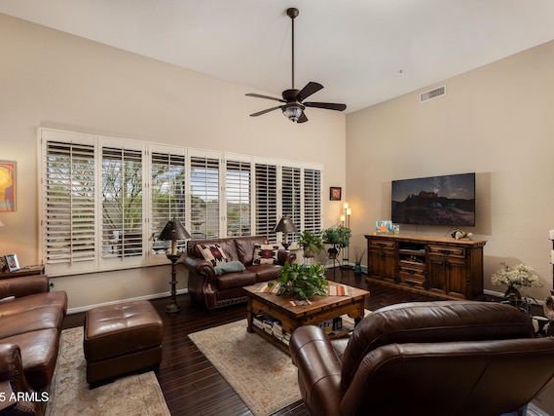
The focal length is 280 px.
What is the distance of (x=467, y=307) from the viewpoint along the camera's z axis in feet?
3.92

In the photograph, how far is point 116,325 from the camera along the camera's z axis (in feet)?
7.98

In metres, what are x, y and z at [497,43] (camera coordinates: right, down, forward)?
(3.18, -2.37, 3.92)

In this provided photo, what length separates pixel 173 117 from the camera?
4.83 m

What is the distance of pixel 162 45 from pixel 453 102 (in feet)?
16.3

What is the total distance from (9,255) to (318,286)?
3.69 metres

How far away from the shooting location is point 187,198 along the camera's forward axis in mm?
4865

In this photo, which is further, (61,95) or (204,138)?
(204,138)

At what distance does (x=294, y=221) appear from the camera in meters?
6.20

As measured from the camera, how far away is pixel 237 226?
5371 millimetres

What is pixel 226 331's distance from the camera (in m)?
3.35

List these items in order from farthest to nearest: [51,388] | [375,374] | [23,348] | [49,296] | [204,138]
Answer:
[204,138], [49,296], [51,388], [23,348], [375,374]

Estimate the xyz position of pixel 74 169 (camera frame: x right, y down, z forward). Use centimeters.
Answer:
(-278, -54, 403)

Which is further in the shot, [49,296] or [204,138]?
[204,138]

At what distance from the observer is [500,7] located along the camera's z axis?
318 centimetres

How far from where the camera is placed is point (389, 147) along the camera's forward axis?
6027 mm

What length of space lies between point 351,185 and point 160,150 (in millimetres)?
4394

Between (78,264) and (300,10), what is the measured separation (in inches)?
173

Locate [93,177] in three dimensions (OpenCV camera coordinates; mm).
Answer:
(-2587, -428, 4144)

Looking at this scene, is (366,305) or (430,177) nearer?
(366,305)

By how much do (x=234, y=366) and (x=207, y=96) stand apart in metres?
4.38

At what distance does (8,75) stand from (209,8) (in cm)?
270

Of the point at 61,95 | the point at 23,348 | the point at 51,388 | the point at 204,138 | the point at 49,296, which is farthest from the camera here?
the point at 204,138
